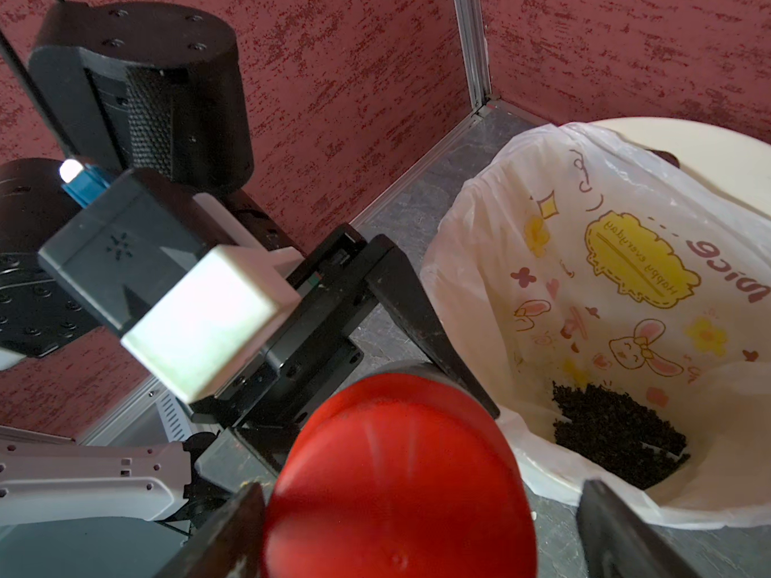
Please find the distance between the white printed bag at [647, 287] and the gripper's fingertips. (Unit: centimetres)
33.9

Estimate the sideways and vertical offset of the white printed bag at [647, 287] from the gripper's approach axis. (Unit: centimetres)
right by 20.9, then down by 6.7

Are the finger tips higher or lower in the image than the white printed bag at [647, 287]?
lower

